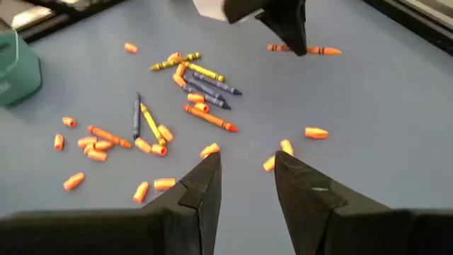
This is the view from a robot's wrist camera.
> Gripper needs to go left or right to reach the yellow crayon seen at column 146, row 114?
Left.
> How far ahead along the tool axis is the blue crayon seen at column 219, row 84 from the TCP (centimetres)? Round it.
25 centimetres.
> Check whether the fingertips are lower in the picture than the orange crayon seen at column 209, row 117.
Yes.
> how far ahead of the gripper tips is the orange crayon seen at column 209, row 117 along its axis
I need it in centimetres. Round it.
20 centimetres.
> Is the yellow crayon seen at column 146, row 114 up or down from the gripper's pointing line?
Down.
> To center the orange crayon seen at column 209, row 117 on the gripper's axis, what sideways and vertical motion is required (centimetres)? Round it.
Left by 3 centimetres and down by 4 centimetres.
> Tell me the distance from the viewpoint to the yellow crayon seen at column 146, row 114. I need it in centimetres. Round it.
35 centimetres.
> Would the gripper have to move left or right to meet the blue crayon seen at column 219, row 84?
Left.
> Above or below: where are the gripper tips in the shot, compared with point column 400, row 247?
Above.
